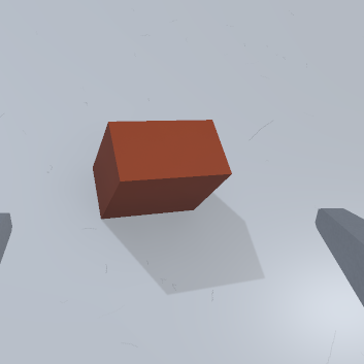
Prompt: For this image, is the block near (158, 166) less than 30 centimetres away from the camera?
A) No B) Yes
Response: B) Yes

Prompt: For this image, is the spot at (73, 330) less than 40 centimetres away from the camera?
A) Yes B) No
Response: A) Yes

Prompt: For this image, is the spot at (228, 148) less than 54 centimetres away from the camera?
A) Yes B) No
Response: A) Yes

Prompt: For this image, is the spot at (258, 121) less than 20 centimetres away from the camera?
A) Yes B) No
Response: B) No

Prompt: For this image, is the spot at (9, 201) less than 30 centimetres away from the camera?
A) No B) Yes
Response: B) Yes

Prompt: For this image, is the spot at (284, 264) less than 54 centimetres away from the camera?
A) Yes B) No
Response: A) Yes

